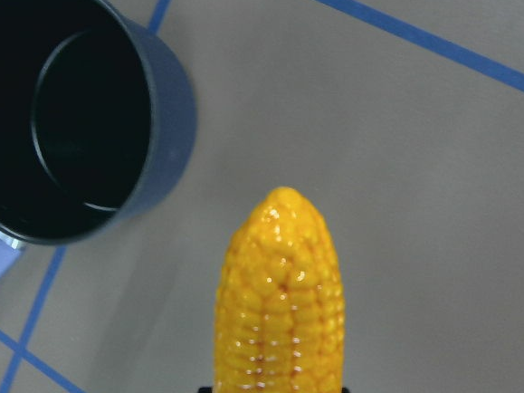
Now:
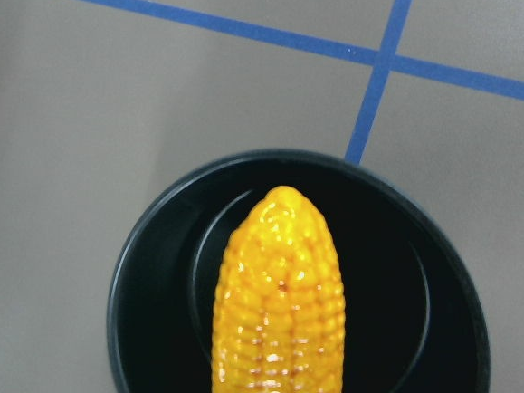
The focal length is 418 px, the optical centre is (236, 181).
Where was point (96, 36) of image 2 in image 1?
out of view
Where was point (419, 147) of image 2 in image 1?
[205, 13]
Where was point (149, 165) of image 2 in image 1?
hidden
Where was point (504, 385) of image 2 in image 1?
[232, 197]
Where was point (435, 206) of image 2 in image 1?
[209, 62]
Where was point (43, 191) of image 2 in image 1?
out of view
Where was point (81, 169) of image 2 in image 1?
out of view
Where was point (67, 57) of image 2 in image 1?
out of view
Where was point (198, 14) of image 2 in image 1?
out of view
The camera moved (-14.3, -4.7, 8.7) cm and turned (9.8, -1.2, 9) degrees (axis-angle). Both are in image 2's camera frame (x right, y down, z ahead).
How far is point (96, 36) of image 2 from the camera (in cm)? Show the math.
In image 1: out of view, so can't triangulate
Estimated depth ≈ 31.7 cm
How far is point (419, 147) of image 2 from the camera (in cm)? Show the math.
In image 1: (205, 13)
Lens distortion: small
With the camera's turn undone = (205, 13) rotated by (-9.8, 1.2, -9) degrees = (196, 97)
Shift in x = 196 − 419 = -223 px
Pixels from centre = 196 − 236 = -40 px
Depth = (focal length × move right − pixels from centre × move ahead) ÷ shift = (418 × (-14.3) − (-40) × 8.7) ÷ (-223) = (-5977.4 − (-348)) ÷ (-223) = -5629.4 ÷ (-223) = 25.2 cm
